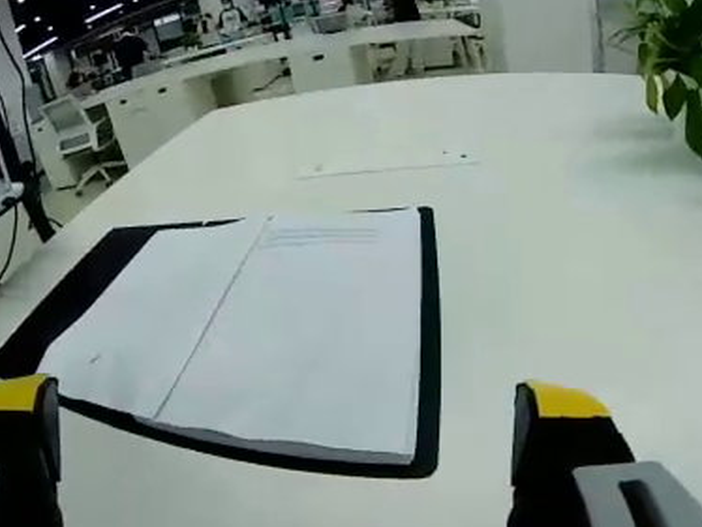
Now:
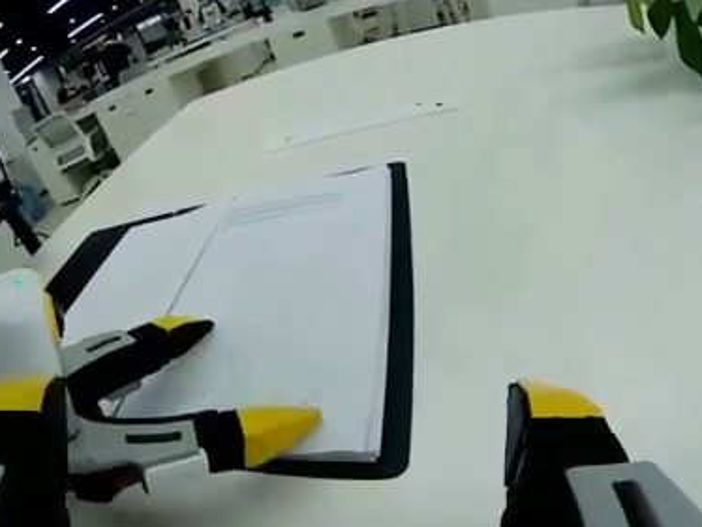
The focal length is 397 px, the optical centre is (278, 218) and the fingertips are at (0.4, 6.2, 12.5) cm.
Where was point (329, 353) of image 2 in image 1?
[366, 371]
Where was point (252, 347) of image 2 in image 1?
[292, 360]
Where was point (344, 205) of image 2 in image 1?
[378, 242]
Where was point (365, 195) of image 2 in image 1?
[398, 236]
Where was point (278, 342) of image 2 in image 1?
[318, 358]
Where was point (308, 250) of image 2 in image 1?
[345, 279]
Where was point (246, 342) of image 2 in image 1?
[286, 355]
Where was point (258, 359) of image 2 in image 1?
[297, 371]
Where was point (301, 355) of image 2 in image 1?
[340, 371]
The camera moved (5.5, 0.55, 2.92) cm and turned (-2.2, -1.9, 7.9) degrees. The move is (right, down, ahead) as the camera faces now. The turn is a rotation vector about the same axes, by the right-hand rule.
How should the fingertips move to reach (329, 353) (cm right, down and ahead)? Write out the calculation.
Same point in image 1: (366, 371)
Lens distortion: too large to triangulate
Depth by eye: about 23.3 cm
Right of the camera: about 3.2 cm
Down from the camera: about 8.4 cm
From the fingertips = (right, down, depth) - fingertips = (3.2, 8.4, 23.3) - (0.4, 6.2, 12.5) = (2.8, 2.2, 10.8) cm
If I closed now, would that point be between the fingertips? no
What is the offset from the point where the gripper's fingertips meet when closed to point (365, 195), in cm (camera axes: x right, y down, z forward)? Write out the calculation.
Same point in image 1: (398, 236)
Lens distortion: too large to triangulate
Depth by eye: about 36.7 cm
Right of the camera: about 8.2 cm
Down from the camera: about -2.1 cm
From the fingertips = (right, down, depth) - fingertips = (8.2, -2.1, 36.7) - (0.4, 6.2, 12.5) = (7.8, -8.3, 24.2) cm
If I closed now, would that point be between the fingertips? no
